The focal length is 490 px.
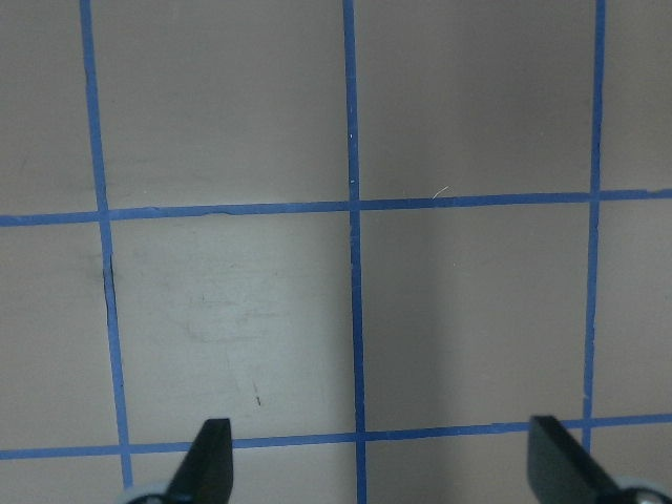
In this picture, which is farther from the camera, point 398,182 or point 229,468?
point 398,182

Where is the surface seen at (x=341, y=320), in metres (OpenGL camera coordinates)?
(0.001, -0.071, -0.491)

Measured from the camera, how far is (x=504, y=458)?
20.33 inches

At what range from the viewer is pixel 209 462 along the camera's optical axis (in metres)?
0.122

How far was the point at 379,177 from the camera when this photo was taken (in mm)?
475

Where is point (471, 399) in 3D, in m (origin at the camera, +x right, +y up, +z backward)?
(0.137, -0.155, -0.507)

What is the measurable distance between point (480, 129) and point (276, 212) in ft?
0.705

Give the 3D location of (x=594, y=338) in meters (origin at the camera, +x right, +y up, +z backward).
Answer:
(0.265, -0.091, -0.505)

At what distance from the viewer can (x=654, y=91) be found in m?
0.478

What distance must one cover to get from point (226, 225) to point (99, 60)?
19.1cm

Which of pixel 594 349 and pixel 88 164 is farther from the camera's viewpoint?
pixel 594 349

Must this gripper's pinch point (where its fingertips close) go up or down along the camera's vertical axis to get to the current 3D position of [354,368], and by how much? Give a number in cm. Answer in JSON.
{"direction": "down", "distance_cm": 6.1}

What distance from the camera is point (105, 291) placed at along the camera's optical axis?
0.476m

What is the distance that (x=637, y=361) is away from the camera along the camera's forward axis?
51.0 cm

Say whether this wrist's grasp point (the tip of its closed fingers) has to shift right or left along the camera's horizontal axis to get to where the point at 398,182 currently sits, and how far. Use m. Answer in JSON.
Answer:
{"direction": "right", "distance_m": 0.045}

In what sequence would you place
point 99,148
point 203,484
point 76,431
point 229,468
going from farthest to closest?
point 76,431 > point 99,148 > point 229,468 > point 203,484

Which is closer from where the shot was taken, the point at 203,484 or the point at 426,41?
the point at 203,484

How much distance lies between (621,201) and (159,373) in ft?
1.629

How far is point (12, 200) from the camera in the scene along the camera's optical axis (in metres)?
0.461

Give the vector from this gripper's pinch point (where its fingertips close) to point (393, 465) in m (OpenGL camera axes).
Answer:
(0.044, -0.168, -0.351)

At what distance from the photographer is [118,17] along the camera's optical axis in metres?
0.446

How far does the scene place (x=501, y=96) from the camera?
0.471 metres

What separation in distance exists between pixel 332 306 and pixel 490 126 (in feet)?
0.774

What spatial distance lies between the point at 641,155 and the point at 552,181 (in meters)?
0.093

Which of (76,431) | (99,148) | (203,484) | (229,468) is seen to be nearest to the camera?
(203,484)

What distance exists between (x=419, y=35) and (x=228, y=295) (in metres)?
0.312

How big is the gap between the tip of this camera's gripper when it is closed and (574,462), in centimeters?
6.3
